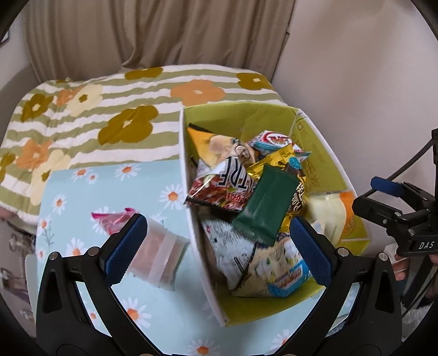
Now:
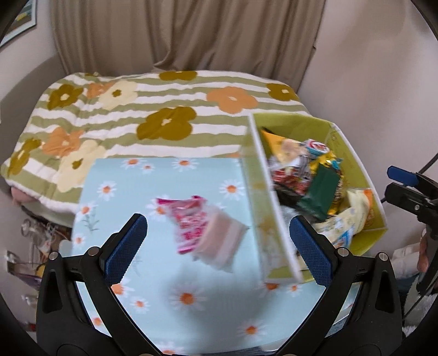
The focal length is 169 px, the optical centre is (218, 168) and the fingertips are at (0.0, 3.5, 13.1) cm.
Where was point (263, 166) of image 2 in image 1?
[183, 172]
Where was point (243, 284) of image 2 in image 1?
[187, 303]
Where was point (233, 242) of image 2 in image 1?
[168, 258]
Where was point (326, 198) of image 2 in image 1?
[275, 213]
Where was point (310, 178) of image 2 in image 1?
[250, 185]
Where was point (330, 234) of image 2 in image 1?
[274, 268]
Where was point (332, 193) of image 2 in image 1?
[287, 203]
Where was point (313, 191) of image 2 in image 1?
[253, 205]
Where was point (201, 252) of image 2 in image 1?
[133, 270]
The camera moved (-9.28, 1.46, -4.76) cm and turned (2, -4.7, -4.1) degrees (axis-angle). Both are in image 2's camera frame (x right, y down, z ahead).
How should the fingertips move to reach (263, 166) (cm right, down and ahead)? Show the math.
In image 1: (183, 172)
Lens distortion: small
Corrected for the turn = (183, 172) rotated by (-2, 4.7, 4.1) degrees = (197, 176)
Parallax in x = 197 - 263 = -66 px
Pixels from centre = 197 - 218 = -21 px
Depth = (focal length * move right - pixels from centre * move ahead) / parallax = (169 * (-9.28) - (-21) * (-4.76)) / (-66) = (-1568.32 - 99.96) / (-66) = -1668.28 / (-66) = 25.3 cm
Right of the camera: about 6.9 cm
Down from the camera: about -0.4 cm
From the fingertips = (right, down, depth) - fingertips = (6.9, -0.4, 25.3) - (0.0, 3.5, 13.1) = (6.9, -3.9, 12.2) cm
Between the fingers? no
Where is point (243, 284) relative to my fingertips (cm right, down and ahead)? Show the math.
In image 1: (187, 303)
Lens distortion: too large to triangulate
Estimated depth: about 24.7 cm
Right of the camera: about 4.4 cm
Down from the camera: about 20.8 cm
From the fingertips = (right, down, depth) - fingertips = (4.4, 20.8, 24.7) - (0.0, 3.5, 13.1) = (4.4, 17.3, 11.6) cm
Between the fingers? no
